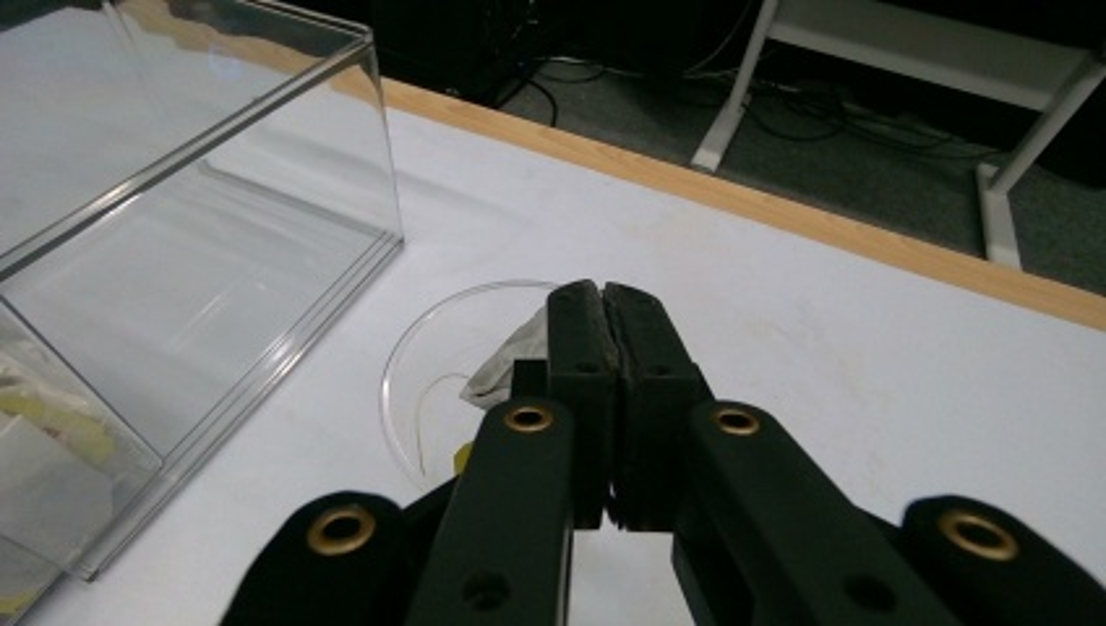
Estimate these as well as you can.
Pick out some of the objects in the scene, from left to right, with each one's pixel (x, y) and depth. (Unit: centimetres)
1. clear acrylic box: [191, 191], 16.8 cm
2. white desk: [906, 369], 27.6 cm
3. white desk: [1055, 82], 140.8 cm

